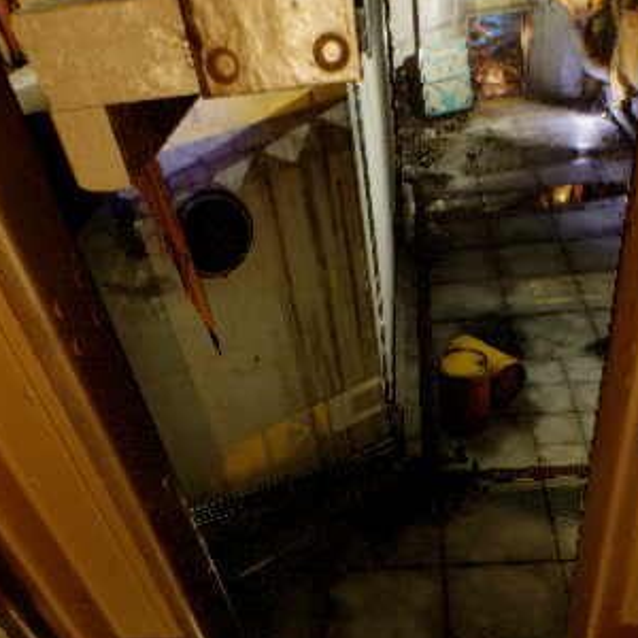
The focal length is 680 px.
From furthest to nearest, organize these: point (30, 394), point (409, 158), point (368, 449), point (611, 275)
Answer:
point (409, 158)
point (611, 275)
point (368, 449)
point (30, 394)

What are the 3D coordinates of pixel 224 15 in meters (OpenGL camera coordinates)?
(-0.23, 0.75, -1.97)

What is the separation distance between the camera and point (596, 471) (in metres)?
1.82

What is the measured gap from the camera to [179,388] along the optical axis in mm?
7384

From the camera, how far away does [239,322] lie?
7.45m

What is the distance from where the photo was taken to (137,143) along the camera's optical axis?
2.37 metres

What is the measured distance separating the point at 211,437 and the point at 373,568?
2.84 m

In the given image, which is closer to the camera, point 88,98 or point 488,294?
point 88,98

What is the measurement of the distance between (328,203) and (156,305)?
2.06 meters

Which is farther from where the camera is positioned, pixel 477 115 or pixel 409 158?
pixel 477 115

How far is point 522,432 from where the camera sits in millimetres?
10380

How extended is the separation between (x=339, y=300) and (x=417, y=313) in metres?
6.10

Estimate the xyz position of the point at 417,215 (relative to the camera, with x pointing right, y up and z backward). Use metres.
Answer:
(2.53, 2.43, -17.80)

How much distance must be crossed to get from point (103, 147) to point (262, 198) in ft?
16.1

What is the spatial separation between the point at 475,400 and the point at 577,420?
5.90 ft

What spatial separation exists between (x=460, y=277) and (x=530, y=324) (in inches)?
92.9

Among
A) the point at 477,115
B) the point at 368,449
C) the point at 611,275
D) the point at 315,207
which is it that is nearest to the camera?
the point at 315,207

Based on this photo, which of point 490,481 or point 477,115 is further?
point 477,115

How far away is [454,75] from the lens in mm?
23518

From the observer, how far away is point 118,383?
5.91ft

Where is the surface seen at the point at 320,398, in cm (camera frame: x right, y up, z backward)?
(2, -103, -842)

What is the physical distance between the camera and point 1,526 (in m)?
1.92

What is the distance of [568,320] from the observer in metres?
12.9
